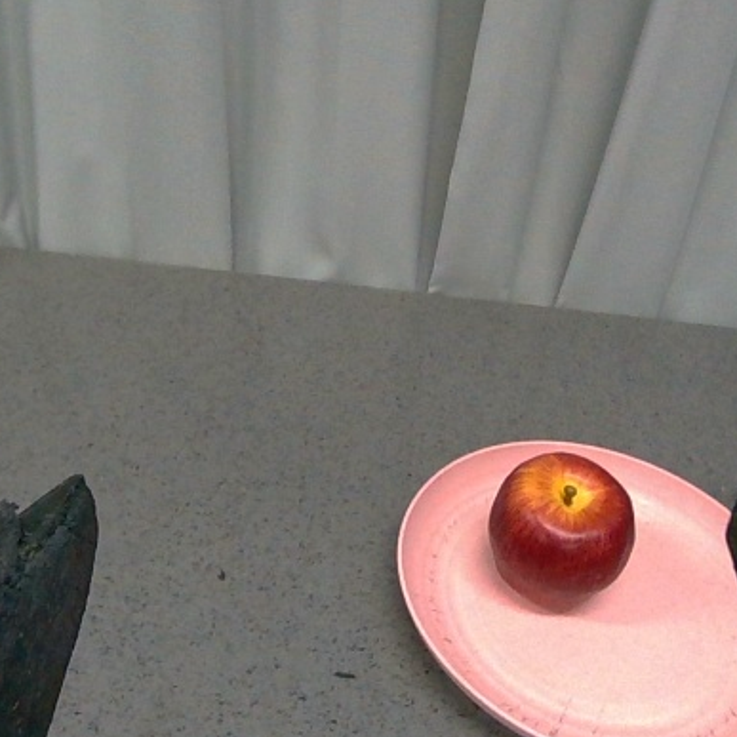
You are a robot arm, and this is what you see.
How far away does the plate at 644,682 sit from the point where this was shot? Its depth is about 16 in.
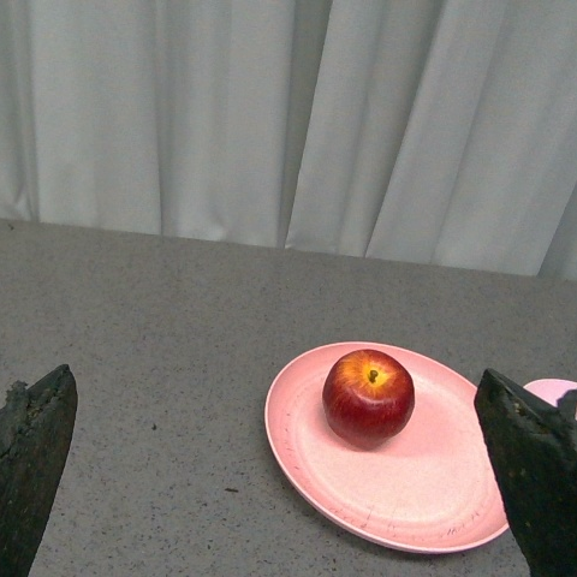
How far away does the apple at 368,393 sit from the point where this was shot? Its depth is about 16 in.
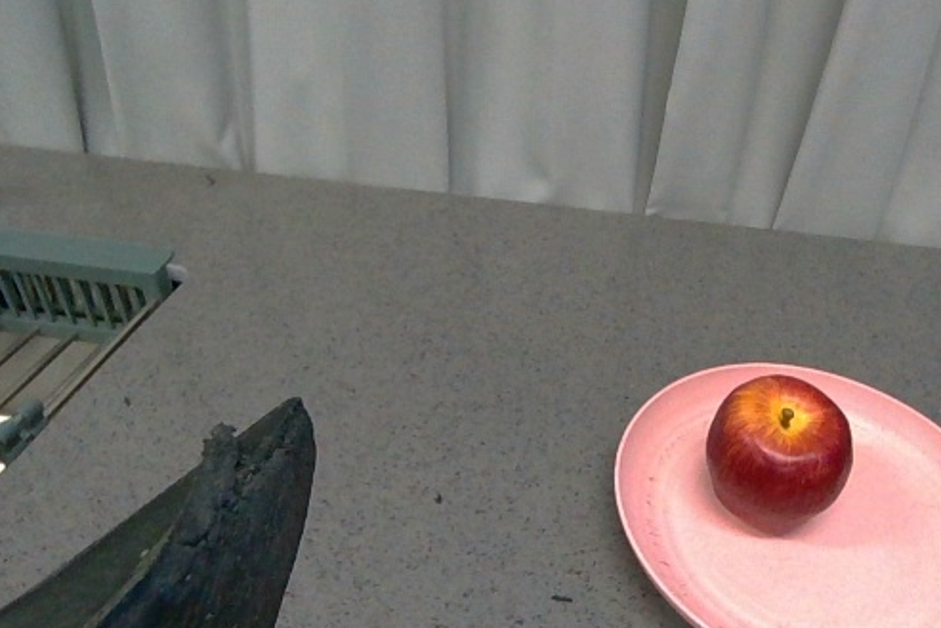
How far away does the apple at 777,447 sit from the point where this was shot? Its depth is about 16 in.
